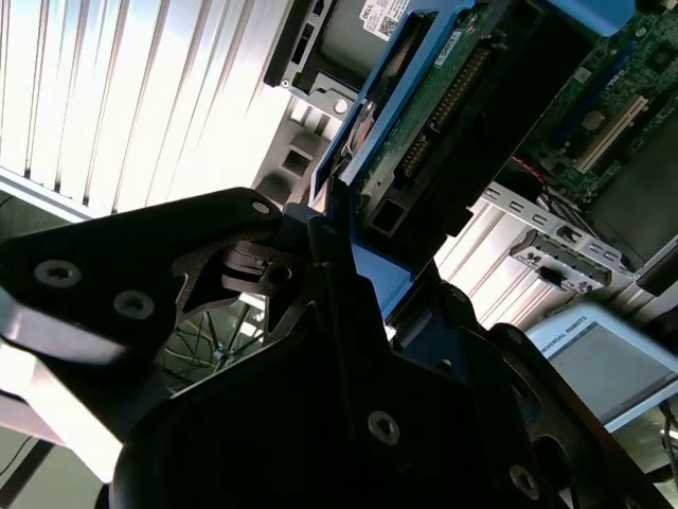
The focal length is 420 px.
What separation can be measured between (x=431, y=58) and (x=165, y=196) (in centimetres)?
48.6

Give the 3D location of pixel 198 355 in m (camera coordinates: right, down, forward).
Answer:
(-0.621, 0.461, 1.864)

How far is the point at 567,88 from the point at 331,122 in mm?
245

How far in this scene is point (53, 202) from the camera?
566 mm

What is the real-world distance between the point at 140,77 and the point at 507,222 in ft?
1.53

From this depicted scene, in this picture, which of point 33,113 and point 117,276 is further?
point 33,113

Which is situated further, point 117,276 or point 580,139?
point 580,139

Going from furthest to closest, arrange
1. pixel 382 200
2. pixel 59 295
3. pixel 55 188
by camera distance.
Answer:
1. pixel 55 188
2. pixel 382 200
3. pixel 59 295

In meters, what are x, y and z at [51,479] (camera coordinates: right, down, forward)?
(-0.797, 0.633, 1.155)

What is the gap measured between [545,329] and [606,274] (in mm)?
177

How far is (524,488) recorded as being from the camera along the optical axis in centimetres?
7.1

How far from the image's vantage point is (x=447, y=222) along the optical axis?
127 millimetres

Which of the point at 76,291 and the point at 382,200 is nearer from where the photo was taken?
the point at 76,291

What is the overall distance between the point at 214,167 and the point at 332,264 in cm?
45.8

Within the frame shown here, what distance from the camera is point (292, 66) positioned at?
290mm

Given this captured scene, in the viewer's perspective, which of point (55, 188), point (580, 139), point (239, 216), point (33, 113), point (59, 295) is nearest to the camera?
point (59, 295)

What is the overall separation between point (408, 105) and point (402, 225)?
0.141 feet

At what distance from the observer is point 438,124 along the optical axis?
11.8 centimetres

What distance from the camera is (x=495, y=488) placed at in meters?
0.07

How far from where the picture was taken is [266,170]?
0.51m

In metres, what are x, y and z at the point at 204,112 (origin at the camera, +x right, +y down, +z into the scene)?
(-0.155, -0.162, 0.486)

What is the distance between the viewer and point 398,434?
6.9 cm

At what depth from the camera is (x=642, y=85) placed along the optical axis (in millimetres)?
406
